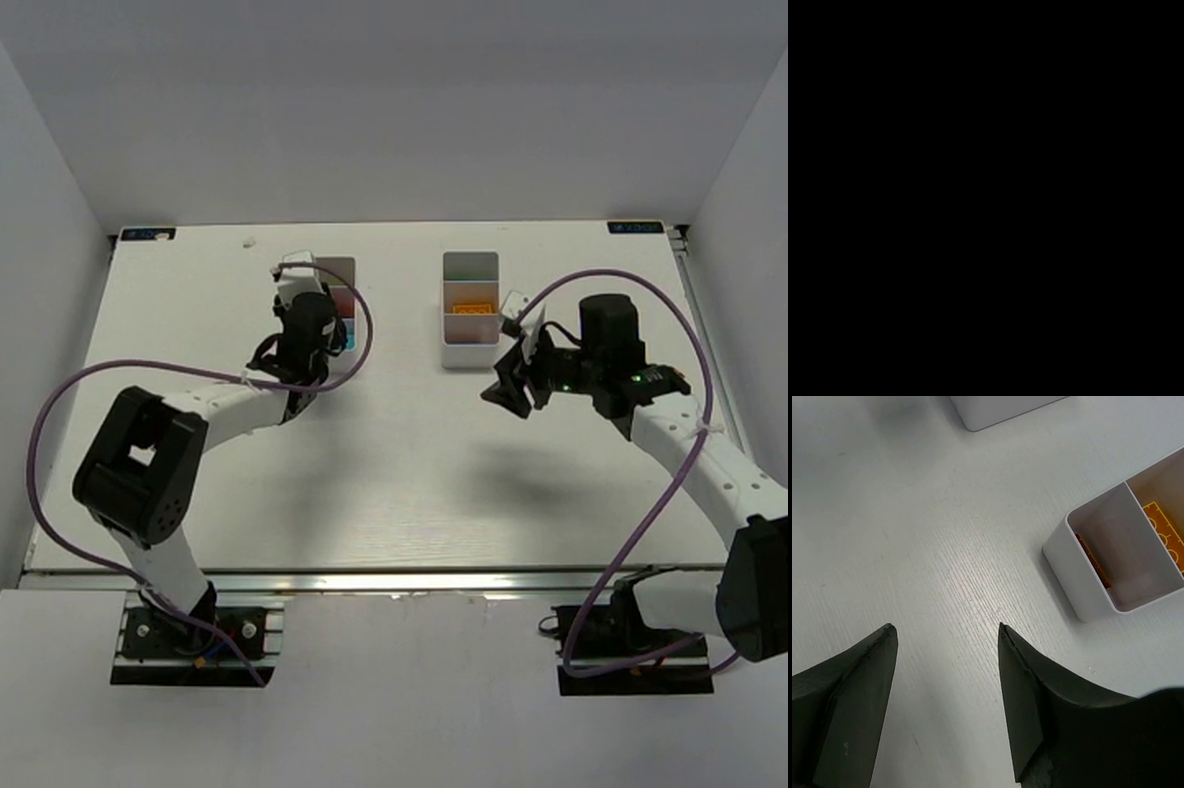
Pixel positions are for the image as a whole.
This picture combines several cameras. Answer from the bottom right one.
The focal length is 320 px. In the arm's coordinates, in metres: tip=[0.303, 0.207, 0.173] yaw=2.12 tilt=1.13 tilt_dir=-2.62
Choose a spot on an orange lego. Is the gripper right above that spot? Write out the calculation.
Orange lego: pixel (1172, 542)
Going straight down, the gripper lands at: (943, 654)
Error right in the image ≈ 0.191 m
Error up in the image ≈ 0.092 m
Image right, in the arm's axes = (cos(yaw), sin(yaw)) = (cos(2.12), sin(2.12)) = (-0.522, 0.853)
Image up, in the arm's axes = (-sin(yaw), cos(yaw)) = (-0.853, -0.522)
Move = error right * image right + error up * image up = 0.191 * (-0.522, 0.853) + 0.092 * (-0.853, -0.522) = (-0.178, 0.115) m
Goal = tip + move = (0.303, 0.207) + (-0.178, 0.115) = (0.125, 0.322) m
Length of the move = sqrt((-0.178)^2 + 0.115^2) = 0.212 m
Lined up (within 0.02 m)? 0.212 >= 0.02, so no
